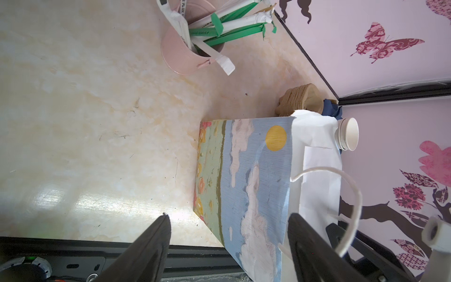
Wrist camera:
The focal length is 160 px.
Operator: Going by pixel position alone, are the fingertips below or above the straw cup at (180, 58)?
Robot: In the image, the fingertips are below the straw cup at (180, 58).
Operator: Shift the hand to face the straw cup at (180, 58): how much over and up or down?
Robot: Approximately 8.6 centimetres to the left and 7.4 centimetres up.
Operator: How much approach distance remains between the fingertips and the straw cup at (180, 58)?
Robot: It's 26.7 centimetres.
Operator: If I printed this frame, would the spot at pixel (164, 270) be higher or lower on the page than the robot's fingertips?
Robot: In the frame, the spot at pixel (164, 270) appears lower than the robot's fingertips.
